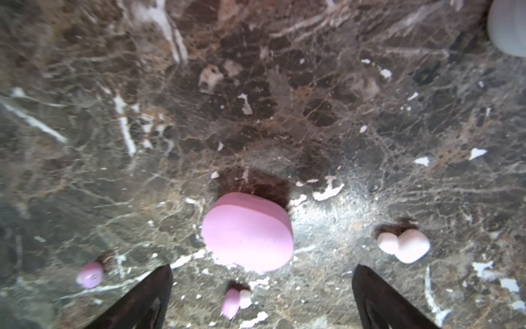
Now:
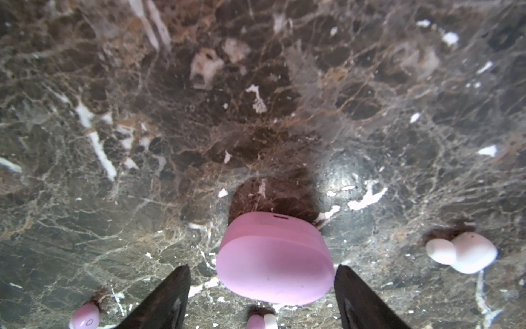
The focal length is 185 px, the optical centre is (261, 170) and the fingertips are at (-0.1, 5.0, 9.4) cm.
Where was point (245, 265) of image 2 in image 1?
[224, 227]
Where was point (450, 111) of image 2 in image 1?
[390, 126]
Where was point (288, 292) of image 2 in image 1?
[255, 254]
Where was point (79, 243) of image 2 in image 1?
[97, 206]
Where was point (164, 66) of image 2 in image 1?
[181, 74]
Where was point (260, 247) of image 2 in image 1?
[238, 215]
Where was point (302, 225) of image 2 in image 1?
[274, 206]
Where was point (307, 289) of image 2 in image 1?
[274, 255]
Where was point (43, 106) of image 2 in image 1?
[92, 94]
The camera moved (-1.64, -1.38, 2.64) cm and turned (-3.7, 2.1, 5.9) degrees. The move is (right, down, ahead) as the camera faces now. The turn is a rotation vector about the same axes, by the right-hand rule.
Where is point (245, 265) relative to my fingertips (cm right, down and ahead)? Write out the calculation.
In image 1: (224, 227)
Lens distortion: small
With the camera's turn undone = (224, 227) rotated by (3.7, -2.1, -5.9) degrees = (223, 218)
Shift in y = 218 - 265 = -47 px
Pixels from centre = 218 - 170 = 48 px
Depth = (focal length * move down - pixels from centre * move ahead) / shift = (185 * (-1.38) - 48 * 2.64) / (-47) = (-255.3 - 126.72) / (-47) = -382.02 / (-47) = 8.1 cm
Right of the camera ≈ -0.7 cm
Down from the camera ≈ 3.9 cm
From the fingertips = (right, down, depth) - fingertips = (-0.7, 3.9, 8.1) - (-0.1, 5.0, 9.4) = (-0.6, -1.1, -1.3) cm
Between the fingers? maybe
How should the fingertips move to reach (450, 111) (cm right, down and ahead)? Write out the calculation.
In image 1: (390, 126)
Lens distortion: small
With the camera's turn undone = (390, 126) rotated by (3.7, -2.1, -5.9) degrees = (377, 102)
Shift in x = 377 - 450 = -73 px
Pixels from centre = 377 - 261 = 116 px
Depth = (focal length * move right - pixels from centre * move ahead) / shift = (185 * (-1.64) - 116 * 2.64) / (-73) = (-303.4 - 306.24) / (-73) = -609.64 / (-73) = 8.4 cm
Right of the camera ≈ 8.7 cm
Down from the camera ≈ -2.5 cm
From the fingertips = (right, down, depth) - fingertips = (8.7, -2.5, 8.4) - (-0.1, 5.0, 9.4) = (8.8, -7.5, -1.0) cm
Between the fingers? no
